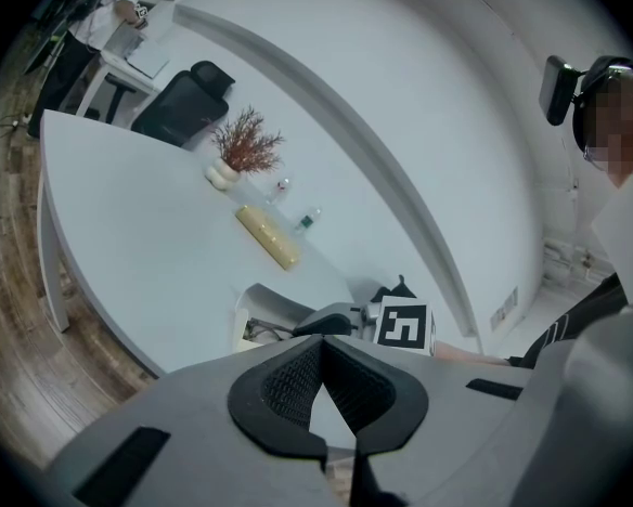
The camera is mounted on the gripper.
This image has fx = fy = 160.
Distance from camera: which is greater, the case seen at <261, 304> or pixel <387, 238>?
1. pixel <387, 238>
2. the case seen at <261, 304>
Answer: 1
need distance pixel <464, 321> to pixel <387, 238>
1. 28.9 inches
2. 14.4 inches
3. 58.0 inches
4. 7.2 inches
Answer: 3
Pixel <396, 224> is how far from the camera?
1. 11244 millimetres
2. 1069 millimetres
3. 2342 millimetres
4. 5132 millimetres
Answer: 2
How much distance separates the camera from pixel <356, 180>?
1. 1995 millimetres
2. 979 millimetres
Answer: 2
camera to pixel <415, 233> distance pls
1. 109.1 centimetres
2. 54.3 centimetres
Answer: 1
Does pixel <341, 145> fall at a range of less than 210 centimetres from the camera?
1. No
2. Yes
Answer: 2
